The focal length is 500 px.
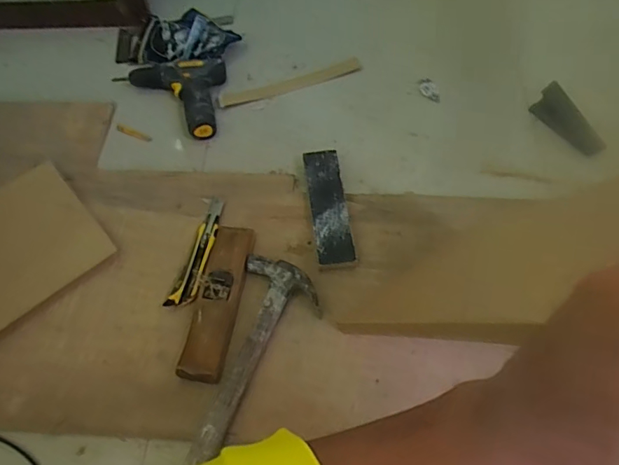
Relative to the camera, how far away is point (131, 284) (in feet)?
2.42

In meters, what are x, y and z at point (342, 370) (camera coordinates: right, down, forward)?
(0.044, 0.186, 0.675)

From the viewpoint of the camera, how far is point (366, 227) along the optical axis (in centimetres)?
77.5

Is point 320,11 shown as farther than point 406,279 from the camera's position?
Yes

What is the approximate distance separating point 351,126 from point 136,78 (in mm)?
465

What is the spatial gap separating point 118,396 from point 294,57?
2.514ft

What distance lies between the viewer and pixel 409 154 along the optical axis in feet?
2.89

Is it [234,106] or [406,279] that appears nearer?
[406,279]

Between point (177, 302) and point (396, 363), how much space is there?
0.32m

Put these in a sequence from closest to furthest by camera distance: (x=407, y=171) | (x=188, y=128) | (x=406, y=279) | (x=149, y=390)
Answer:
(x=149, y=390) < (x=406, y=279) < (x=407, y=171) < (x=188, y=128)

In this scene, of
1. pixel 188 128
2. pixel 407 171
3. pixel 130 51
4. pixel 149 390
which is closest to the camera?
pixel 149 390

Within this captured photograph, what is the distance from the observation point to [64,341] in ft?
2.25

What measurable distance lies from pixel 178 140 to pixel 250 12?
0.43 m

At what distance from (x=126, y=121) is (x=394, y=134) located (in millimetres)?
512

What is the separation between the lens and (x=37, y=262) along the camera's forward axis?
89.1cm

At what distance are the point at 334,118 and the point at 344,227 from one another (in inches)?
9.79

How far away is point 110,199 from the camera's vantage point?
83.6 centimetres

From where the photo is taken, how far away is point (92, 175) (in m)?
0.86

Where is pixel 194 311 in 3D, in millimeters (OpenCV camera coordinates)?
(-162, 111, 699)

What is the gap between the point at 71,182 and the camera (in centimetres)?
84.7

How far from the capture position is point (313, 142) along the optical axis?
90.2 cm

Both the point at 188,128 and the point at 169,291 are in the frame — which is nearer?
the point at 169,291

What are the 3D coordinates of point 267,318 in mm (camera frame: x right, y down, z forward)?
(-59, 119, 688)
